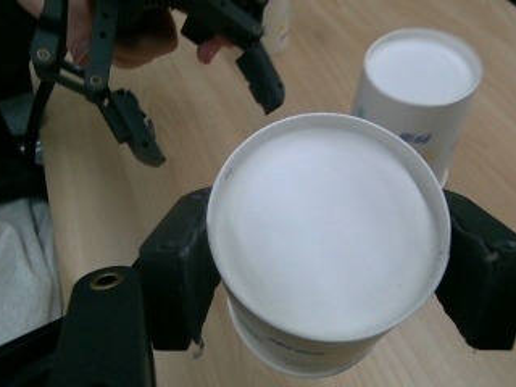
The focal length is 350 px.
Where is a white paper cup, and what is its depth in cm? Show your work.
Location: (421, 76)
Opposite edges: (360, 79), (465, 116)
Apparent size = sqrt((465 - 360)**2 + (116 - 79)**2) = 111 px
True size ~ 5.3 cm
Depth = focal length * true size / apparent size = 350 * 5.3 / 111 = 16.7 cm
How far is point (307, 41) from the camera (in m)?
0.45
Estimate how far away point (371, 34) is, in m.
0.45
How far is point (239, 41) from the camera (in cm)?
21.6
